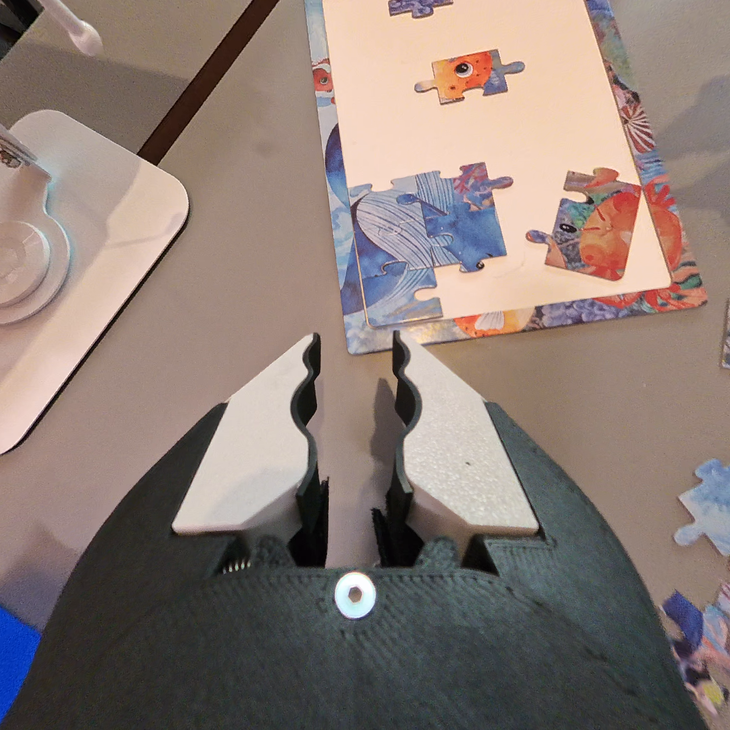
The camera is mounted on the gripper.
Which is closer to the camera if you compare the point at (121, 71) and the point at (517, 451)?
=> Depth-wise, of the point at (121, 71) and the point at (517, 451), the nearer is the point at (517, 451).
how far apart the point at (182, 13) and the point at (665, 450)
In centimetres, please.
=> Going straight from the point at (182, 13) to the point at (665, 450) covers 46.2cm.
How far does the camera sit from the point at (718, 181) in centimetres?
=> From the viewpoint of this photo, the point at (718, 181) is 21.3cm away.
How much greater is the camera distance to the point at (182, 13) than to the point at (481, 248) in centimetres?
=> The camera's distance to the point at (182, 13) is greater than its distance to the point at (481, 248) by 4.8cm.
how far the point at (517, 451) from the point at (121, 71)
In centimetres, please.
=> The estimated distance from the point at (121, 71) to the point at (517, 451) is 38.2cm.
